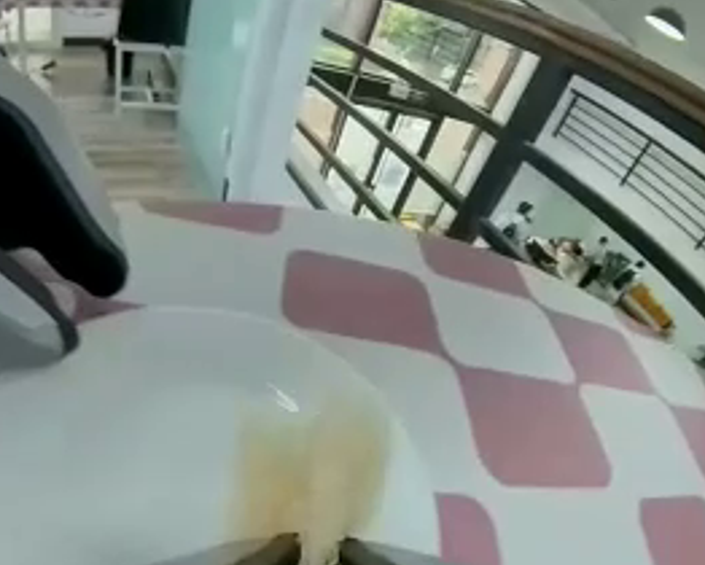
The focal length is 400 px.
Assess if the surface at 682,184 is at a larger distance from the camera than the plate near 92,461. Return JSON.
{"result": true}
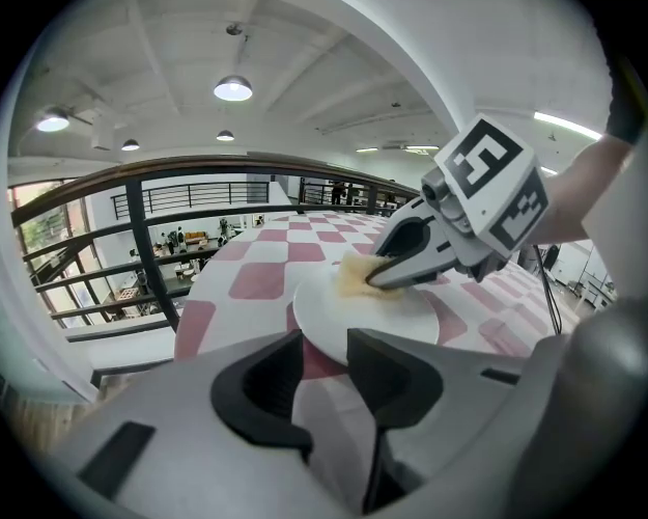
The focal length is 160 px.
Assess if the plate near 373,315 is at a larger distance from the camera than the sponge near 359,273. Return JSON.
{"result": false}
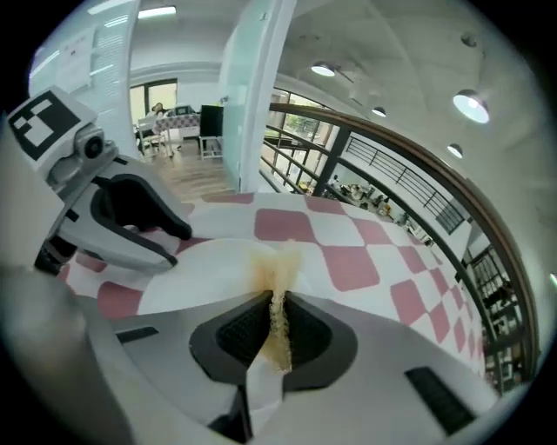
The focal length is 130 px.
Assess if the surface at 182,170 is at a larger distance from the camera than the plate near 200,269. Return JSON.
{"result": true}
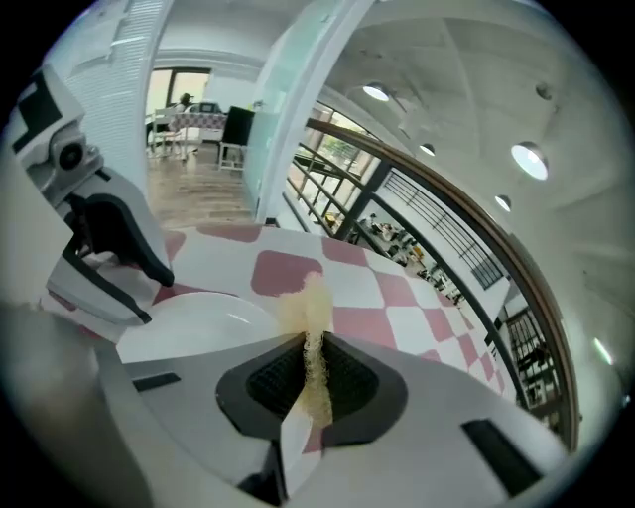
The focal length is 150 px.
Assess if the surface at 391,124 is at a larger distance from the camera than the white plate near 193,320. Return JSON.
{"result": true}
